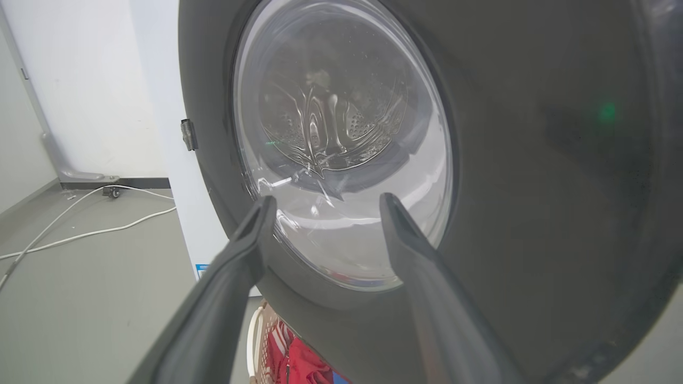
If I'm looking through this camera, how far away is point (72, 137)?
Options: 50 centimetres | 94 centimetres
Answer: 94 centimetres
i need the depth for point (106, 178)
Options: 163 centimetres | 102 centimetres
Answer: 102 centimetres
Depth order question: does point (198, 204) come after point (72, 133) going away from the camera?
Options: No | Yes
Answer: No
